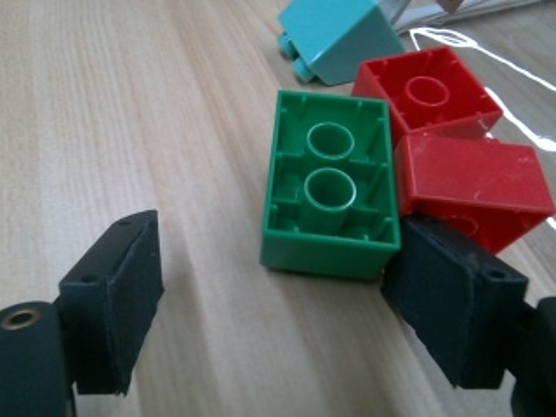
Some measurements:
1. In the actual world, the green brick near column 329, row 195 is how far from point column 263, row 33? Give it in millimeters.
Looks like 103 millimeters.
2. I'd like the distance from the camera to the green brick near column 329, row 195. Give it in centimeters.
Roughly 9.1 centimeters from the viewpoint.
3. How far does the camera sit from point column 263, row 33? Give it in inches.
About 6.4 inches.
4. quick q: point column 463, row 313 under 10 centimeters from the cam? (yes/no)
Yes.
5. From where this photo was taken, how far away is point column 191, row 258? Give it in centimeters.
Somewhere near 10.8 centimeters.
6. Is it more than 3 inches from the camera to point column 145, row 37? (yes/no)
Yes.
